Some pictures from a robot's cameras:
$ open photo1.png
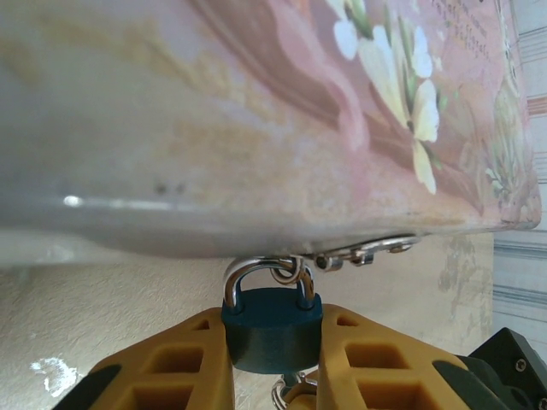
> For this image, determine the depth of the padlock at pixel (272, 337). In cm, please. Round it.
8
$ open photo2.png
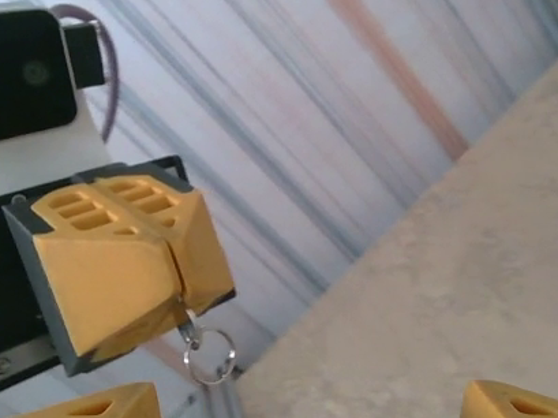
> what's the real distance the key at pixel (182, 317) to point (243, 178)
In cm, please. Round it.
60
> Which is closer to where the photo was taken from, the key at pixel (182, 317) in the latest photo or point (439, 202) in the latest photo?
key at pixel (182, 317) in the latest photo
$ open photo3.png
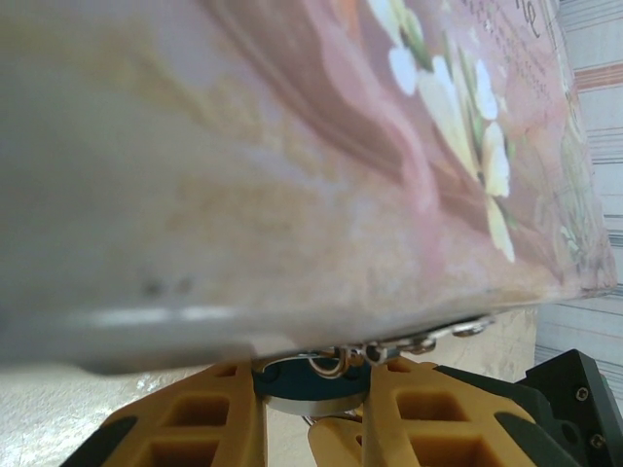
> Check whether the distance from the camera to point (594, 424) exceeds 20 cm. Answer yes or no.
No.
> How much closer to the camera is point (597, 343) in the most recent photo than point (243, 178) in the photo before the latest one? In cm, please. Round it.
20
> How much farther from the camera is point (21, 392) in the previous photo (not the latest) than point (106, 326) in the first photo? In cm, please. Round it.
62
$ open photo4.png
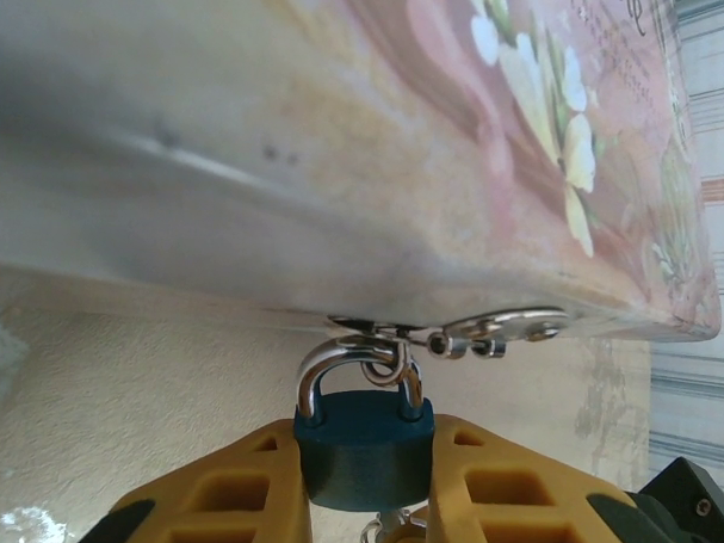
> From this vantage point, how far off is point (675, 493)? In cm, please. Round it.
14
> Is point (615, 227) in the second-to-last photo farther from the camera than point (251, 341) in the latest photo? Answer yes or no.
Yes.
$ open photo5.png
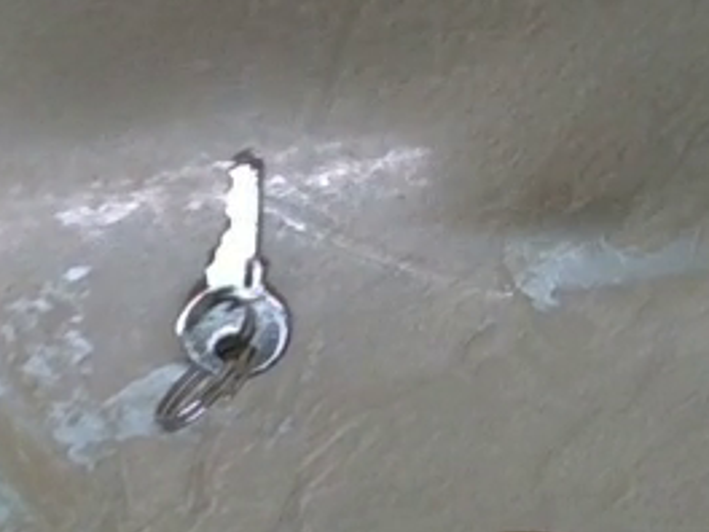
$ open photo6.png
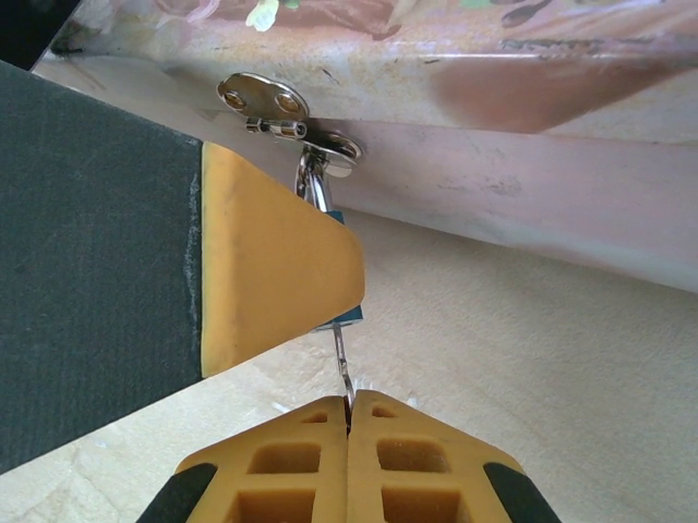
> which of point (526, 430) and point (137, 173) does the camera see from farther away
point (526, 430)
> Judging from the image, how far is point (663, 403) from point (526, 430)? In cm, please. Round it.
4
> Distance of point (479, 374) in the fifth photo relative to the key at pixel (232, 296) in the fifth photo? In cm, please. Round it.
3
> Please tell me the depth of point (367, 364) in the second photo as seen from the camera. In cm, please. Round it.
58
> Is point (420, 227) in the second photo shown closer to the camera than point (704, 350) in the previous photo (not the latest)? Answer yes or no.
No.
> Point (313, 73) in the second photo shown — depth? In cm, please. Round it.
73
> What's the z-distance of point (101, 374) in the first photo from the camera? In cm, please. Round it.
6
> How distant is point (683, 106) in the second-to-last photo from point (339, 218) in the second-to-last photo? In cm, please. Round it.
4
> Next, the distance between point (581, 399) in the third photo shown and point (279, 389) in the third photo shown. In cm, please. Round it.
12
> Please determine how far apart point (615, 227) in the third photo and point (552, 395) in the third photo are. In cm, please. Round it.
51
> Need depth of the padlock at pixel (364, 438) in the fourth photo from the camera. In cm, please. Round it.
8
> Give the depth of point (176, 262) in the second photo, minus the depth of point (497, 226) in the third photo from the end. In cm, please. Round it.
8
